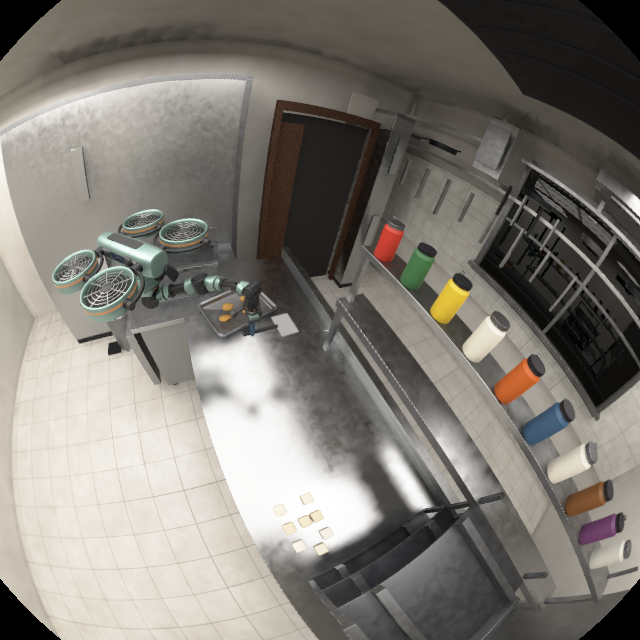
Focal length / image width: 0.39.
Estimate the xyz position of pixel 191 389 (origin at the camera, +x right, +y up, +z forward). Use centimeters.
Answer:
(-123.2, -66.6, 209.6)

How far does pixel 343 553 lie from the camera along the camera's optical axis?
791 millimetres

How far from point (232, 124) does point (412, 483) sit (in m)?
2.717

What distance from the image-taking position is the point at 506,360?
2375mm

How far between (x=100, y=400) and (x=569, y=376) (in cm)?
465.4

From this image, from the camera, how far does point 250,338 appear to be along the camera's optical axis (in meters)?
1.550

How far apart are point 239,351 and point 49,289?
2229 millimetres

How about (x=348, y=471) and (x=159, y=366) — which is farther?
(x=159, y=366)

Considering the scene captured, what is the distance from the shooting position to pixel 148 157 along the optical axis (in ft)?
4.195

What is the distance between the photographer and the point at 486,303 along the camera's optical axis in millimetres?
2437

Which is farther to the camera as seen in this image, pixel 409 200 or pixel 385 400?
pixel 409 200

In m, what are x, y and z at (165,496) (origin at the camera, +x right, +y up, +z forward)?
(-1.250, -1.428, 1.369)

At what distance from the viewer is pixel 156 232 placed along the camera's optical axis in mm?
1046

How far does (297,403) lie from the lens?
1.319 m

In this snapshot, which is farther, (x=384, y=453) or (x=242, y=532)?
(x=242, y=532)

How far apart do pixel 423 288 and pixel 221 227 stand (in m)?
1.899

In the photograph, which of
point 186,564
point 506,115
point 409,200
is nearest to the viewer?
point 186,564

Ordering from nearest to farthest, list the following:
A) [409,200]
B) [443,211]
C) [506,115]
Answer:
[506,115], [443,211], [409,200]

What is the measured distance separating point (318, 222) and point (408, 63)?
2.168 metres

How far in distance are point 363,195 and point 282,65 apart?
6.035ft

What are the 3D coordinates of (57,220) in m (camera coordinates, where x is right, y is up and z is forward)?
(-2.177, 0.825, 1.093)

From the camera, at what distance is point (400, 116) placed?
6.197 ft

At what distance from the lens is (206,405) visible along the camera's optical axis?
118.1 centimetres
